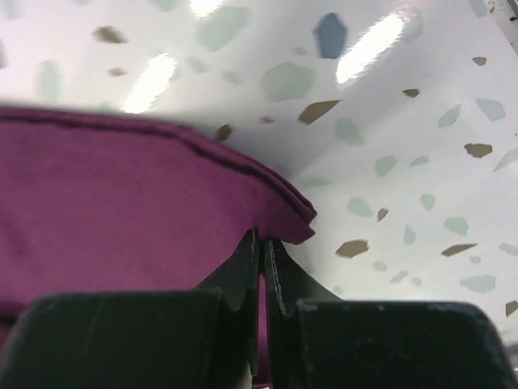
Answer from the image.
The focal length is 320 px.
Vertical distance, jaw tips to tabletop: 2.8 cm
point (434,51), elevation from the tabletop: 0.0 cm
